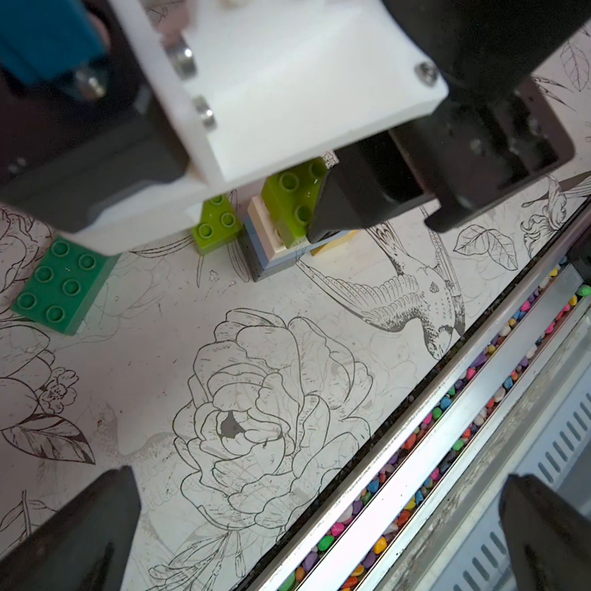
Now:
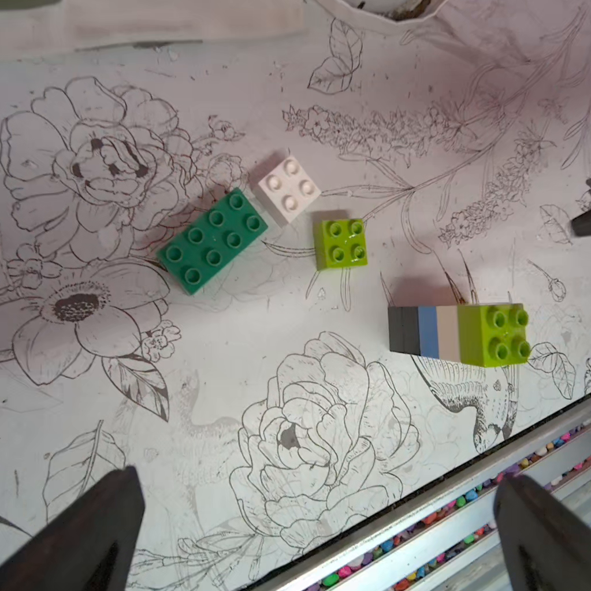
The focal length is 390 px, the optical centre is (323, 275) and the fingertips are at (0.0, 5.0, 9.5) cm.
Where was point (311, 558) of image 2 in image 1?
[299, 531]
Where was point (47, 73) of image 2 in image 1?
out of view
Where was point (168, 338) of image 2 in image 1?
[66, 384]
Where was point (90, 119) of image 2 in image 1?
out of view
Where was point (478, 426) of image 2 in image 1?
[428, 334]
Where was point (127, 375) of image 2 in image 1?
[35, 437]
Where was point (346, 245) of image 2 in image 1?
[213, 218]
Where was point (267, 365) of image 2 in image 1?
[181, 367]
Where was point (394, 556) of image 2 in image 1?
[384, 493]
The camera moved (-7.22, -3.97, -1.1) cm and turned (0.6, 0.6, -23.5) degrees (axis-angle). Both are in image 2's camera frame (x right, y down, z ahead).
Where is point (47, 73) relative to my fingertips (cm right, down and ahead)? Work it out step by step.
Match in image 1: out of view, so can't triangulate
Estimated depth ≈ 22.8 cm
Right of the camera ≈ -16.2 cm
Down from the camera ≈ -11.1 cm
Offset = (right, down, depth) - fingertips = (-16.2, -11.1, 22.8) - (0.0, 5.0, 9.5) = (-16.2, -16.1, 13.3) cm
Would closing now pinch that exact spot? no
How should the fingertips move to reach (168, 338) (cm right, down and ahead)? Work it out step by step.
Match in image 1: (66, 384)
Lens distortion: small
With the camera's turn undone = (66, 384) rotated by (-0.6, -0.6, 23.5) degrees = (37, 276)
Parallax in x = 37 - 168 = -131 px
Pixels from centre = 37 - 323 = -286 px
Depth = (focal length · move right - pixels from centre · move ahead) / parallax = (390 · (-7.22) - (-286) · (-1.1)) / (-131) = (-2815.8 - 314.6) / (-131) = -3130.4 / (-131) = 23.9 cm
Right of the camera ≈ -9.5 cm
Down from the camera ≈ 3.6 cm
Offset = (right, down, depth) - fingertips = (-9.5, 3.6, 23.9) - (0.0, 5.0, 9.5) = (-9.5, -1.4, 14.4) cm
Would closing now pinch that exact spot? no
